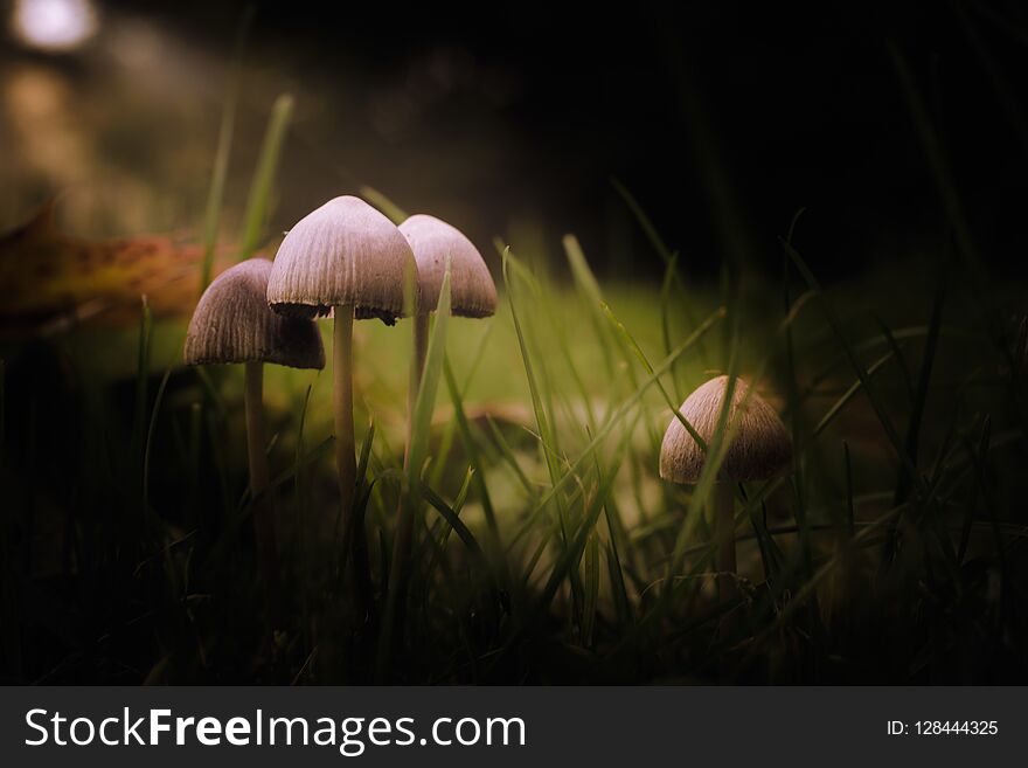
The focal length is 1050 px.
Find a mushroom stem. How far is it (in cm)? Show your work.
Pixel: (348, 454)
Edges: (337, 306), (362, 610)
Size in pixels = √((362 − 337)² + (610 − 306)²) = 305 px
True size ≈ 4.5 cm
Distance from the camera = focal length × true size ÷ size in pixels = 1050 × 4.5 ÷ 305 = 15.5 cm
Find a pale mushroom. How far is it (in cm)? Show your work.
Pixel: (463, 302)
Edges: (396, 582), (452, 228)
Size in pixels = √((452 − 396)² + (582 − 228)²) = 358 px
True size ≈ 5.7 cm
Distance from the camera = focal length × true size ÷ size in pixels = 1050 × 5.7 ÷ 358 = 16.7 cm
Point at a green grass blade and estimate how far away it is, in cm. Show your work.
Pixel: (223, 152)
Edges: (200, 292), (247, 9)
Size in pixels = √((247 − 200)² + (292 − 9)²) = 287 px
True size ≈ 5.4 cm
Distance from the camera = focal length × true size ÷ size in pixels = 1050 × 5.4 ÷ 287 = 19.8 cm
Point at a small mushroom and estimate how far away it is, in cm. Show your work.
Pixel: (345, 290)
Edges: (345, 195), (362, 578)
Size in pixels = √((362 − 345)² + (578 − 195)²) = 383 px
True size ≈ 5.4 cm
Distance from the camera = focal length × true size ÷ size in pixels = 1050 × 5.4 ÷ 383 = 14.8 cm
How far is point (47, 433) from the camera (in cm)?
22.5
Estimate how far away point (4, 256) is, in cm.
21.4
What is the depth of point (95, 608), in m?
0.154
